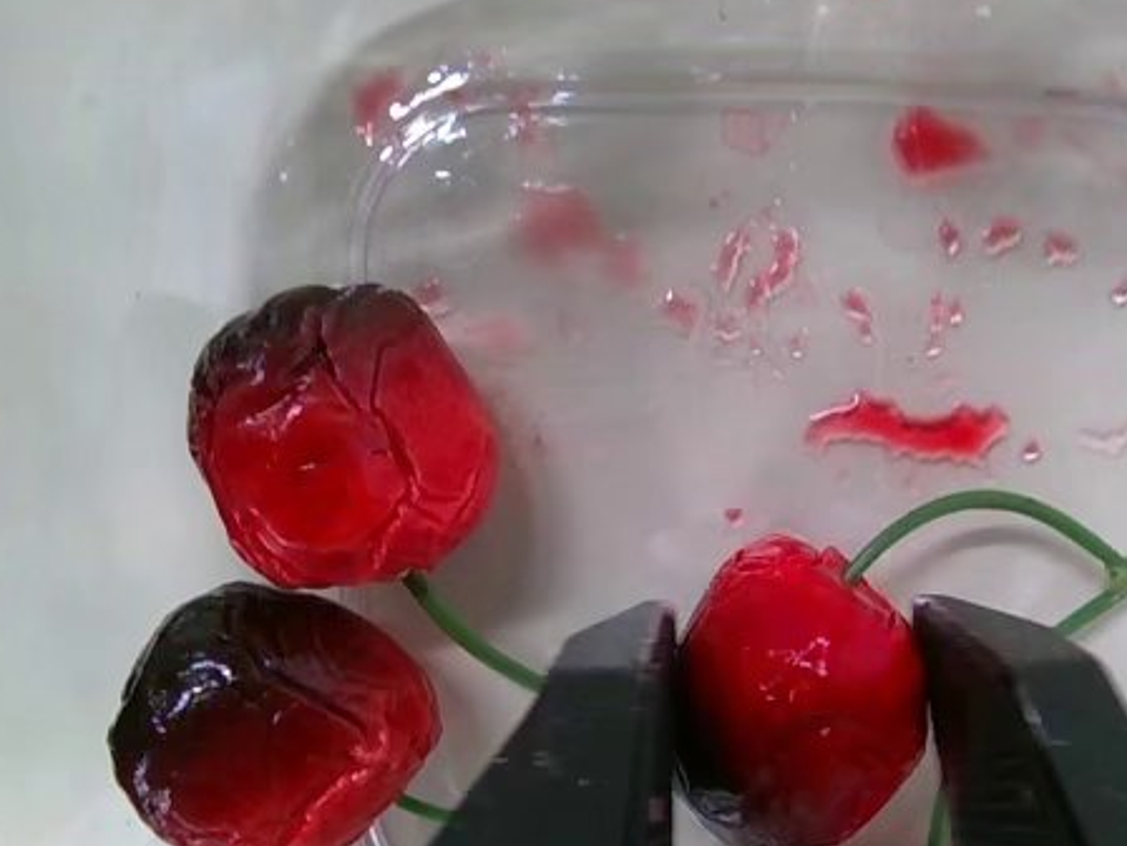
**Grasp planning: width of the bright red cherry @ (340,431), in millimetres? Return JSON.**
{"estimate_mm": 29}

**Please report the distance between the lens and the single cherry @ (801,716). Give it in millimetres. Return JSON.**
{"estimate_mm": 89}

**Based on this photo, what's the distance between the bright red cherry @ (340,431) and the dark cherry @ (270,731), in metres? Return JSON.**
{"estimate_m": 0.032}

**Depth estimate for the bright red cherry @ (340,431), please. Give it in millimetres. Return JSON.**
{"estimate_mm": 98}

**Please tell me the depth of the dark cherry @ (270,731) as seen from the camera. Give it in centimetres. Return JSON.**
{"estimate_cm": 10.2}

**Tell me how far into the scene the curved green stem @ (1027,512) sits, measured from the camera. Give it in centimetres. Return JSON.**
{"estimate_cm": 11.6}

